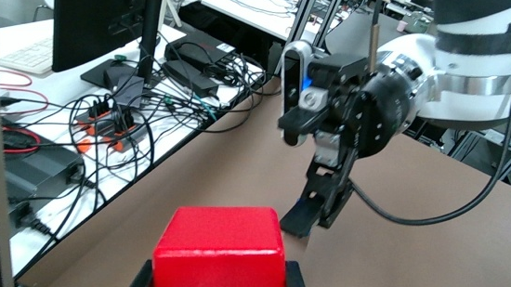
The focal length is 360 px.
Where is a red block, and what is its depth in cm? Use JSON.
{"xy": [218, 255], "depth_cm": 12.9}
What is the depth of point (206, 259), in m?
0.129
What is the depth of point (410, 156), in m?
1.294
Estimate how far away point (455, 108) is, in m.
0.382
